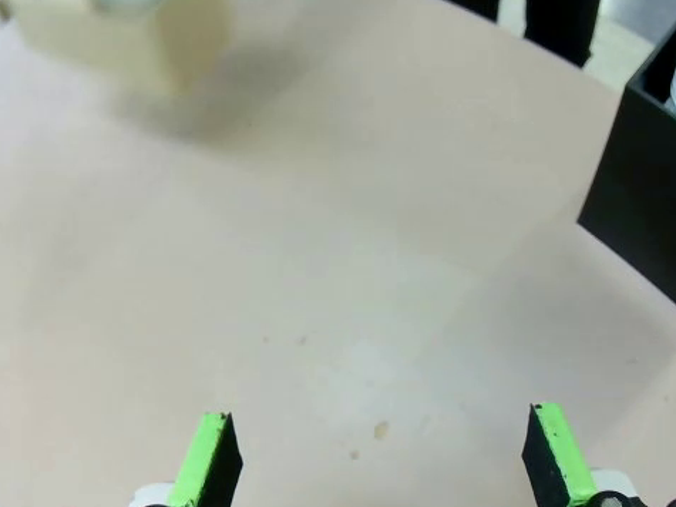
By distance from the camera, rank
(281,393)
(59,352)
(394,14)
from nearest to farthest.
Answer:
(281,393) → (59,352) → (394,14)

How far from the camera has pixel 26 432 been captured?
359mm

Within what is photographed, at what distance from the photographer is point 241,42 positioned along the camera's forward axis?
473 millimetres

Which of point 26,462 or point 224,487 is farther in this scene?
point 26,462

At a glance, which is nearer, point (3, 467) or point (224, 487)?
point (224, 487)

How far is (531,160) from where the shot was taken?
0.356 meters

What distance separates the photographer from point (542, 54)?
0.392 meters

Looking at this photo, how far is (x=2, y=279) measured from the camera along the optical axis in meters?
0.429

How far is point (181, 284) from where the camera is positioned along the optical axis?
37.8 centimetres

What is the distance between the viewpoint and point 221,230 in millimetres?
388

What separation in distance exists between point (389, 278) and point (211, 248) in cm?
13.7

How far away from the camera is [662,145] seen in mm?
210

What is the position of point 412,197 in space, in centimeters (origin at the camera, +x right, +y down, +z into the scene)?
(5.2, -4.0, 36.4)

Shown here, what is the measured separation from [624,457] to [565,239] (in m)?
0.148

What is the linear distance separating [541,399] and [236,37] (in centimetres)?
41.9

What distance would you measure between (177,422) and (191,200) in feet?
0.573

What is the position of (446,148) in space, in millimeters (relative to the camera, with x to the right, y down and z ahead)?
(79, -78, 374)

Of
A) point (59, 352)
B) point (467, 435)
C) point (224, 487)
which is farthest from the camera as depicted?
point (59, 352)

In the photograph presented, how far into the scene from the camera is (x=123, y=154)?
449 millimetres

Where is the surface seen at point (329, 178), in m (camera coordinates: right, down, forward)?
(-0.006, -0.056, 0.385)

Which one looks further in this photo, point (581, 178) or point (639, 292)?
point (581, 178)

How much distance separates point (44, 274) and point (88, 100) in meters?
0.199

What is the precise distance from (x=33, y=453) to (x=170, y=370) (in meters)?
0.150
